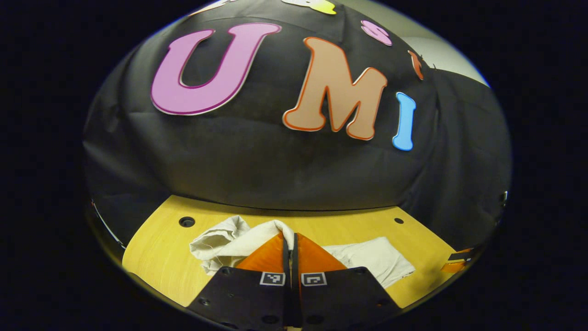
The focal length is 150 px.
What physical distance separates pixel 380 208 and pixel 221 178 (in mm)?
692

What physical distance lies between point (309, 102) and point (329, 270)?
34.7 cm

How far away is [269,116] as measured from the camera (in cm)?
30.5

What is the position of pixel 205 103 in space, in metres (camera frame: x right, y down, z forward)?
(-0.188, -0.157, 0.243)

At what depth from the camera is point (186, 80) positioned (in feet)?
0.650

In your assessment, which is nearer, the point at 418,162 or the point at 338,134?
the point at 338,134

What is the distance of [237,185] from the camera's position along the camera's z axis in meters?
0.380

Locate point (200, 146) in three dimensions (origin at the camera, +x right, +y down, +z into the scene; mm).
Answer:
(-221, -58, 296)

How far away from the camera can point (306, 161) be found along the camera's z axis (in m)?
0.394

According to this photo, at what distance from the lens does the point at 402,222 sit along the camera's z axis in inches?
19.26

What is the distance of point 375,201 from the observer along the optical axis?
52.9 cm

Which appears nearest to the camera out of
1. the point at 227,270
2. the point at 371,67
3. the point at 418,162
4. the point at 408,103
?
the point at 227,270

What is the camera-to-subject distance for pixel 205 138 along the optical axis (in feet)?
0.946

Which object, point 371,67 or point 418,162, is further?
point 418,162

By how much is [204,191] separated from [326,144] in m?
0.385

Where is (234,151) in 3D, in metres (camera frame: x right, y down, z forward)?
(-0.140, -0.047, 0.326)

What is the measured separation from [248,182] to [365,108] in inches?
16.18

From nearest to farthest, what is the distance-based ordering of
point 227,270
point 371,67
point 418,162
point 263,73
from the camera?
point 227,270, point 263,73, point 371,67, point 418,162

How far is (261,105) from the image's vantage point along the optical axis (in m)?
0.286

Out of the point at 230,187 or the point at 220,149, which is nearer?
the point at 220,149

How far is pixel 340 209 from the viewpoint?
54.1 cm

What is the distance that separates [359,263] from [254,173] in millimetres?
385

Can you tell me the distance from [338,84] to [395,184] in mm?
493
